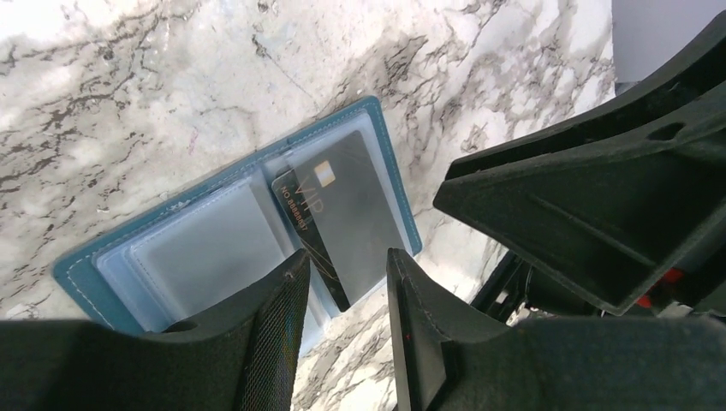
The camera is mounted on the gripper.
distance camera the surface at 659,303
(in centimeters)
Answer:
13.2 cm
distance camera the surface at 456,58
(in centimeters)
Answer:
24.7 cm
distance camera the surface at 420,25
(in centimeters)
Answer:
22.0 cm
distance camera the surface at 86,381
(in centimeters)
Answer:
3.4 cm
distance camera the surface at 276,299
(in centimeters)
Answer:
9.4 cm
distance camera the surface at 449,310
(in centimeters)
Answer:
8.4 cm
